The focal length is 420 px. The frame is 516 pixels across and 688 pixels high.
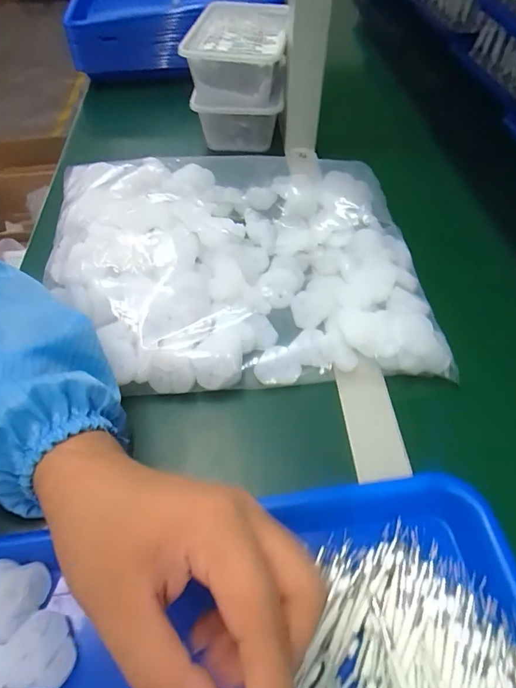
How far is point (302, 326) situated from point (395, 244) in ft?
0.412

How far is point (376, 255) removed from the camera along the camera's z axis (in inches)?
15.72

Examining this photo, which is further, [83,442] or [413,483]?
[413,483]

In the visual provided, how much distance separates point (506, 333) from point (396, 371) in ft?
1.168

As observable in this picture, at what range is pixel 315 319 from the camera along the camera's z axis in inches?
14.78

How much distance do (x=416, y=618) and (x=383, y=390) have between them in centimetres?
15.4

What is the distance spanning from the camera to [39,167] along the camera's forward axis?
2.936 ft

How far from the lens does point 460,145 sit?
2.368 feet

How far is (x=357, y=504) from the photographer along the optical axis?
27.7 cm

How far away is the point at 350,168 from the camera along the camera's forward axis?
1.560ft

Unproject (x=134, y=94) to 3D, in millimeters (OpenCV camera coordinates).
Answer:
(-186, -379, 610)

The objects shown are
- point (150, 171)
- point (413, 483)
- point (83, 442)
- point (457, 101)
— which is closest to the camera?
point (83, 442)

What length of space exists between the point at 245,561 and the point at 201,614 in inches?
2.62

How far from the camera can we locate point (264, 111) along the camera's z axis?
48.3 centimetres

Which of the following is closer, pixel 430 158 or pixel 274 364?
pixel 274 364

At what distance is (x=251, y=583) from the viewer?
6.59 inches

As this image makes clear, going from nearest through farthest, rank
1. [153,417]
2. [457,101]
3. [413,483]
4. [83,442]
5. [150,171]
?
[83,442]
[413,483]
[153,417]
[150,171]
[457,101]

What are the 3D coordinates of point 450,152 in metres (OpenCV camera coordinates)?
(0.346, -0.346, 0.741)

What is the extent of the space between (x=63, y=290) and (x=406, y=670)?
1.190 ft

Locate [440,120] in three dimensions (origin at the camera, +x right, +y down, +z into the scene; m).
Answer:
(0.342, -0.420, 0.769)

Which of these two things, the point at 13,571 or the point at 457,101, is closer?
the point at 13,571

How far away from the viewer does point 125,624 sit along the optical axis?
0.566 ft

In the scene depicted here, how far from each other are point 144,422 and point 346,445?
16.0 cm
